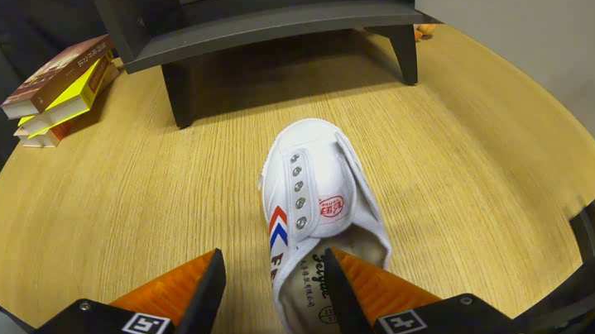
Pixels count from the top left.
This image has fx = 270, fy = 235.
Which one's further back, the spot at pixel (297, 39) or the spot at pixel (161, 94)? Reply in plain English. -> the spot at pixel (297, 39)
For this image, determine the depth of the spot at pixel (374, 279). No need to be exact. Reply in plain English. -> Its depth is about 11 cm.
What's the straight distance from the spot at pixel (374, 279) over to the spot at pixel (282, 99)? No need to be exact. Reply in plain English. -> My estimate is 29 cm.
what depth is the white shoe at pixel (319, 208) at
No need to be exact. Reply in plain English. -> Approximately 16 cm.
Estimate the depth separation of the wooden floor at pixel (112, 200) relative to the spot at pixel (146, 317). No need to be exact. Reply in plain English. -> Just about 19 cm.
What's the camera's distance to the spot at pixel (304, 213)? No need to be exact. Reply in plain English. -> Somewhere near 16 cm.
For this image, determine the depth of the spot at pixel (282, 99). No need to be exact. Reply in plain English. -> Roughly 34 cm from the viewpoint.
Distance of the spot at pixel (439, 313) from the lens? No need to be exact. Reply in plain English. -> 7 cm.
